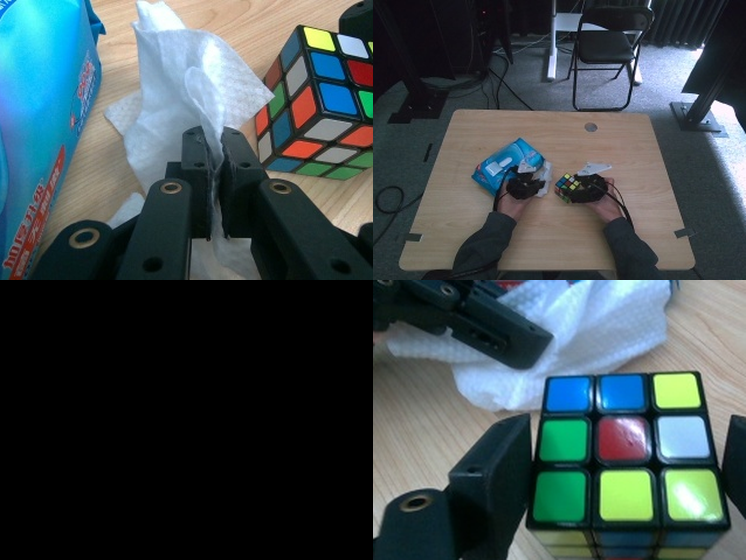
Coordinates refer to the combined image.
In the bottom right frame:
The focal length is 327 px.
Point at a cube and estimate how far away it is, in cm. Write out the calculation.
Location: (626, 449)
Edges: (535, 470), (716, 470)
Span in the image = 716 - 535 = 181 px
Real span ≈ 4.6 cm
Distance = focal length × real span / span in the image = 327 × 4.6 / 181 = 8.3 cm
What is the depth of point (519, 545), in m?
0.141
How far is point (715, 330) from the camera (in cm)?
20.6
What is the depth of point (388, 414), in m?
0.190
